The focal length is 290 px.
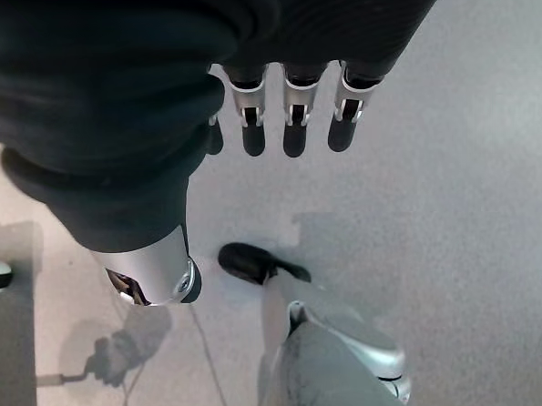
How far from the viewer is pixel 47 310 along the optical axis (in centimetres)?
61.9

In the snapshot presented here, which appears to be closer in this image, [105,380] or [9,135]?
[9,135]

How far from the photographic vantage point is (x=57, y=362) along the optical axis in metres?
0.598

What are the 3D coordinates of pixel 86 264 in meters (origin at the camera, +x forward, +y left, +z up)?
(0.623, 0.407, -0.136)

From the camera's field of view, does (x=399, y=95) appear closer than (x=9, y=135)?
No

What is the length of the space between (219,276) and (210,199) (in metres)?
0.167

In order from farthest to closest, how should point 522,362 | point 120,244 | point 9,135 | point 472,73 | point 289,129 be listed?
point 472,73 → point 522,362 → point 289,129 → point 120,244 → point 9,135

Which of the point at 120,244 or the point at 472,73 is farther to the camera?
the point at 472,73

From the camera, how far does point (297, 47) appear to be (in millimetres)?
89

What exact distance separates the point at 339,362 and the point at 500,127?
2.071ft

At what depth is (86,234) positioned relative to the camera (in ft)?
0.330

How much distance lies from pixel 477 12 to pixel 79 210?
88.5 centimetres

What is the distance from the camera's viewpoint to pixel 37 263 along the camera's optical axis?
2.094ft

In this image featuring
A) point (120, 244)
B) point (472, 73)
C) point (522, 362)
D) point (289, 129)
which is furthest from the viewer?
point (472, 73)

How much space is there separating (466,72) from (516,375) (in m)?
0.610

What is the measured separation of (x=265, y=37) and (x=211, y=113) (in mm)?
25

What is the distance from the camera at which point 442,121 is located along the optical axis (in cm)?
62.5

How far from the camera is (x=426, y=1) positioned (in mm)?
75

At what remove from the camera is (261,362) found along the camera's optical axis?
0.556 m

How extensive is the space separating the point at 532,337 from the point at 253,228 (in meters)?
0.565

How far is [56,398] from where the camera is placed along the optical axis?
0.586m

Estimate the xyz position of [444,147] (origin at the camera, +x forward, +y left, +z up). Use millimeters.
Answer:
(615, -359, 116)

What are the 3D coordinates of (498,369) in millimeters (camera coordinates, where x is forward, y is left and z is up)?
(534, -421, -308)
